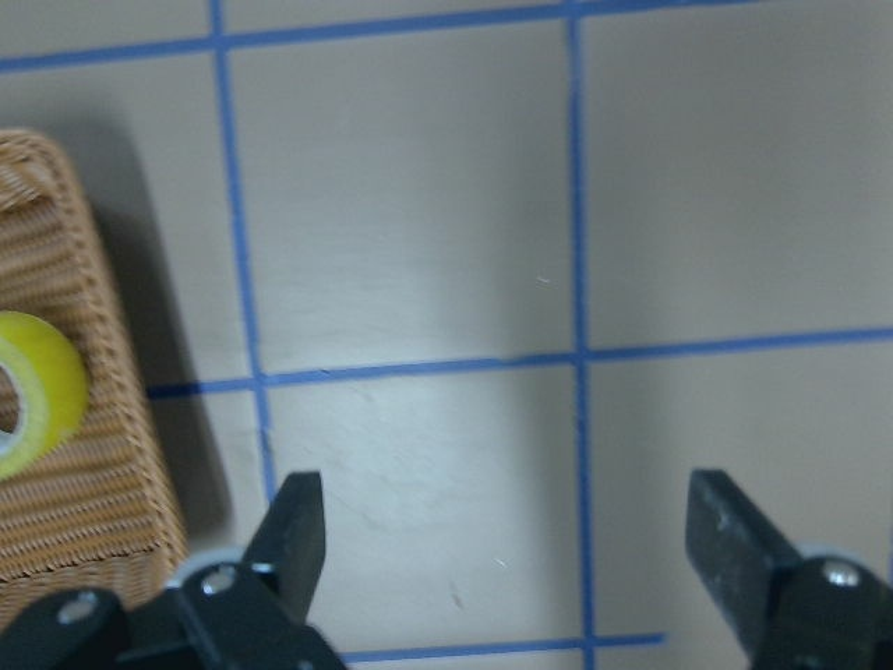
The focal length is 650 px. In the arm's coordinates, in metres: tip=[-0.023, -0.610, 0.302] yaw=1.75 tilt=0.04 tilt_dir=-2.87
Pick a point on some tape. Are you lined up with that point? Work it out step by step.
Tape: at (42, 363)
Spot straight below the gripper: (485, 312)
Offset right in the image ≈ -0.290 m
Offset up in the image ≈ -0.024 m
Image right, in the arm's axes = (cos(yaw), sin(yaw)) = (cos(1.75), sin(1.75)) = (-0.178, 0.984)
Image up, in the arm's axes = (-sin(yaw), cos(yaw)) = (-0.984, -0.178)
Move = offset right · image right + offset up · image up = -0.290 · (-0.178, 0.984) + (-0.024) · (-0.984, -0.178) = (0.075, -0.281) m
Goal = tip + move = (-0.023, -0.610) + (0.075, -0.281) = (0.052, -0.891) m
Distance to move = √(0.075² + (-0.281)²) = 0.291 m
Lined up (within 0.02 m)? 0.291 ≥ 0.02, so no
